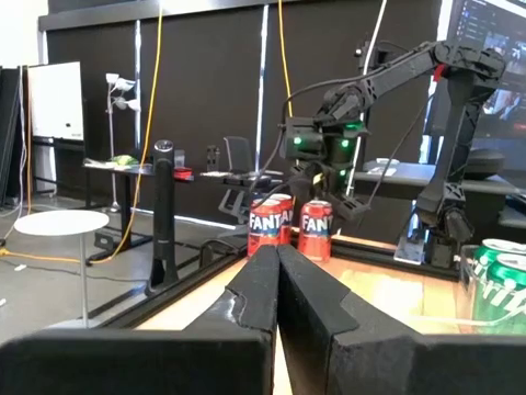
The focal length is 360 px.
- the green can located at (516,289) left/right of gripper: right
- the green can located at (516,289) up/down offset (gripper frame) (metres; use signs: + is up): -0.172
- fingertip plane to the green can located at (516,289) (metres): 0.241
